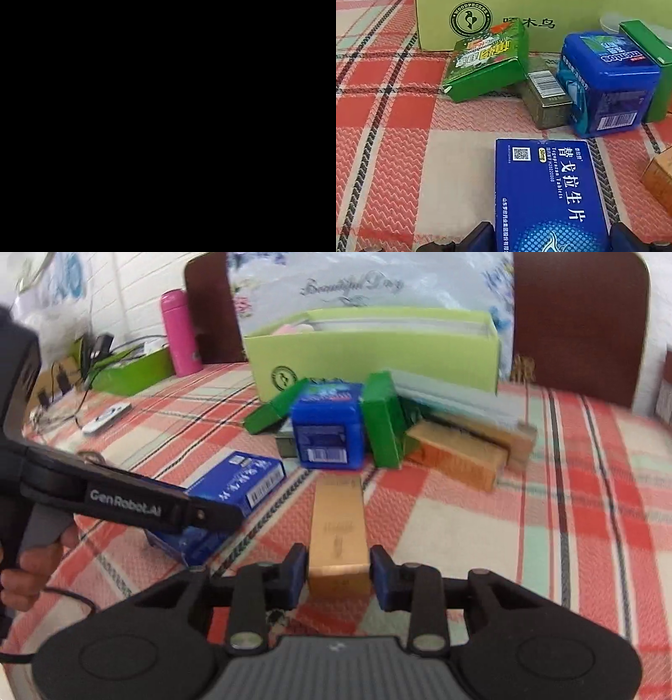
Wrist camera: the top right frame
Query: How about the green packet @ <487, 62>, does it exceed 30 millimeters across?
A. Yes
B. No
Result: A
